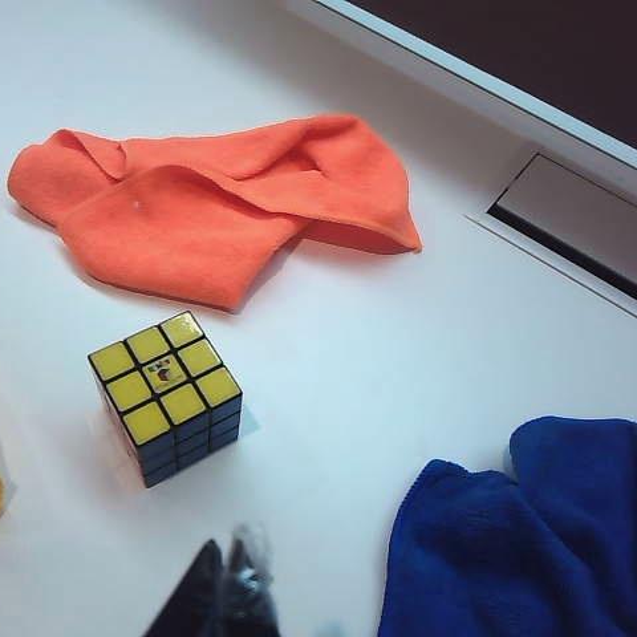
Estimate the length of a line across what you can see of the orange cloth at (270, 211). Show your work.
Physical size ≈ 24.2 cm
Edge pixels: (51, 224), (407, 204)
Size in pixels = √((407 − 51)² + (224 − 204)²) = 357 px
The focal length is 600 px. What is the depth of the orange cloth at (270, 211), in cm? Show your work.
Distance = focal length × physical size / size in pixels = 600 × 24.2 / 357 = 40.7 cm
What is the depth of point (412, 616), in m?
0.293
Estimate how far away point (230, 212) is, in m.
0.415
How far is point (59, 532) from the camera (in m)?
0.308
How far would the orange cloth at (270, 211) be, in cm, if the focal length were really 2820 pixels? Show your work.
Distance = focal length × physical size / size in pixels = 2820 × 24.2 / 357 = 191.2 cm
